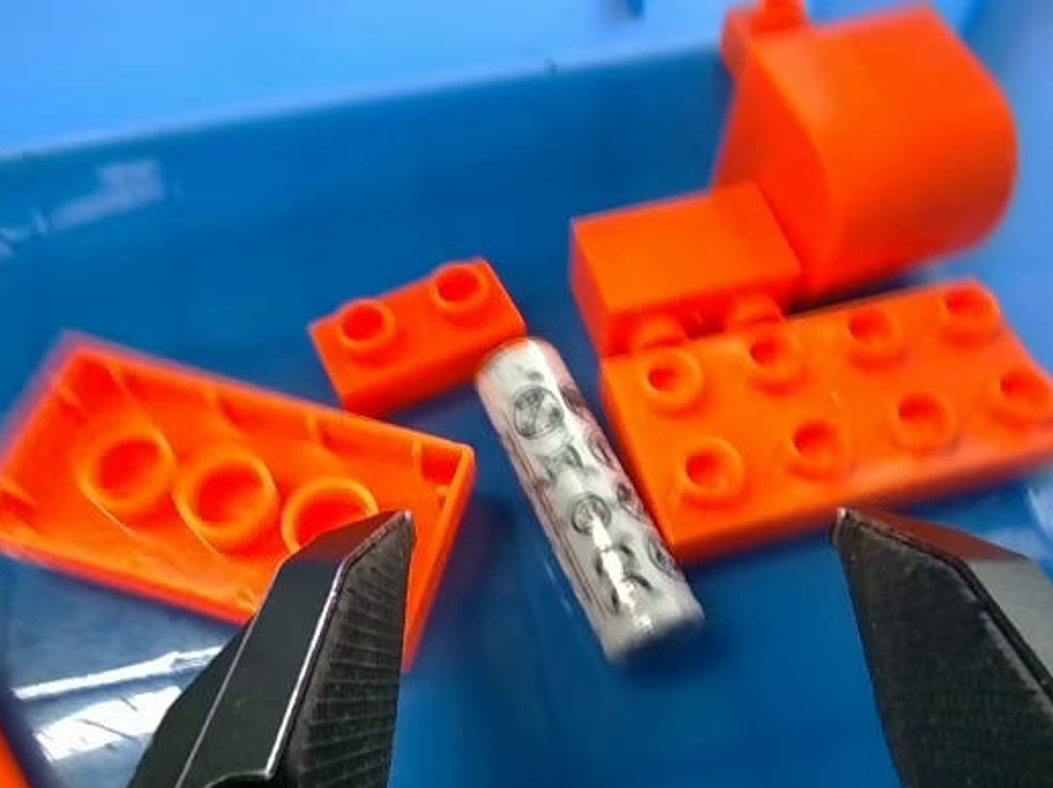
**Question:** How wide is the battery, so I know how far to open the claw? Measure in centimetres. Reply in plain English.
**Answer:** roughly 1.4 cm

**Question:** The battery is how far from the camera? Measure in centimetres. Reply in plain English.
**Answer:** About 10.9 cm from the camera.

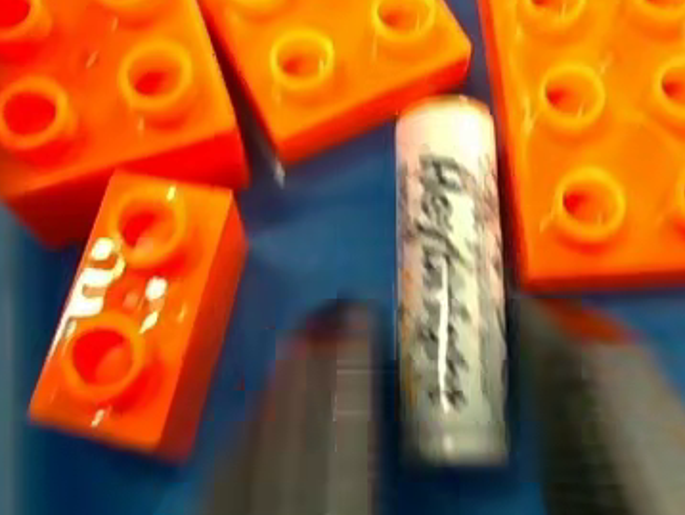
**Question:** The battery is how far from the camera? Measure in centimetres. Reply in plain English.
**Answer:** About 9.9 cm from the camera.

